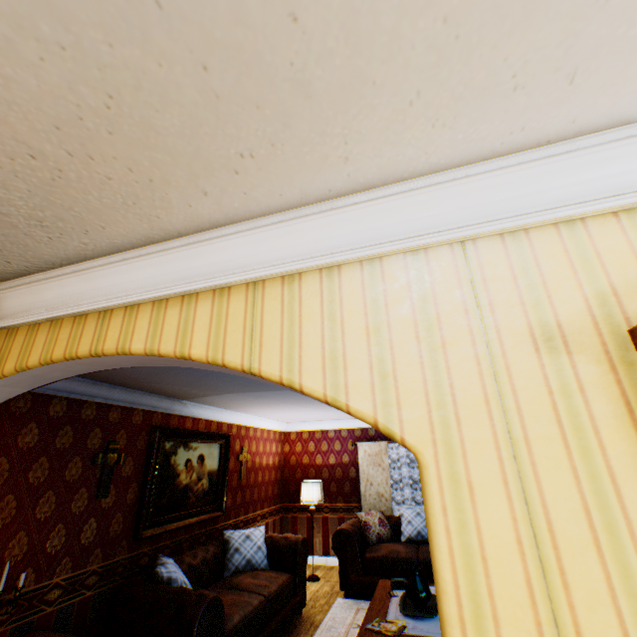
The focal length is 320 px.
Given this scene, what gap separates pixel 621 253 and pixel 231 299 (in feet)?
4.39

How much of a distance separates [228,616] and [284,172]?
4.68 meters

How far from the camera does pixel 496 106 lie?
0.90 metres

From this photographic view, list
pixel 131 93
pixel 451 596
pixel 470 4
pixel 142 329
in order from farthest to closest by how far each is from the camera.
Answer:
pixel 142 329
pixel 131 93
pixel 451 596
pixel 470 4

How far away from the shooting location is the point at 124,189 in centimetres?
114

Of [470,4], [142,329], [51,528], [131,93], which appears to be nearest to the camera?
[470,4]

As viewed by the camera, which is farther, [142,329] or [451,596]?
[142,329]

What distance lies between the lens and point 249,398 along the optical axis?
5.17 metres

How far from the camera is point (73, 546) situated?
11.2 ft

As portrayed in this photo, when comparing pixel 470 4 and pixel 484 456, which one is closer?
pixel 470 4

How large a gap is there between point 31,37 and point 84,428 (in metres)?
4.08

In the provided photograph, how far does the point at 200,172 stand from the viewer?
108 cm

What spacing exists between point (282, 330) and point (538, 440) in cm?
85

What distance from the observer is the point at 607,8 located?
2.32ft

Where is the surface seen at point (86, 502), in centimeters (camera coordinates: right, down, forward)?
(-262, 207, 359)

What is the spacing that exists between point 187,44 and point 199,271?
806 millimetres

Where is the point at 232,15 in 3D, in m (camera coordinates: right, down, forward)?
(-0.19, -0.67, 0.70)

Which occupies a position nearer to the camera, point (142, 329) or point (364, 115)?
point (364, 115)

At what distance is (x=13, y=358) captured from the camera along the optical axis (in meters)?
1.63

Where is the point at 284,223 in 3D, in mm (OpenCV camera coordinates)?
(-136, -377, 1263)

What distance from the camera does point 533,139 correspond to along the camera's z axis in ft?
3.29

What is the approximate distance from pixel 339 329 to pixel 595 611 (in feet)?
3.00

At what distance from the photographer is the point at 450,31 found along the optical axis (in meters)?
0.74
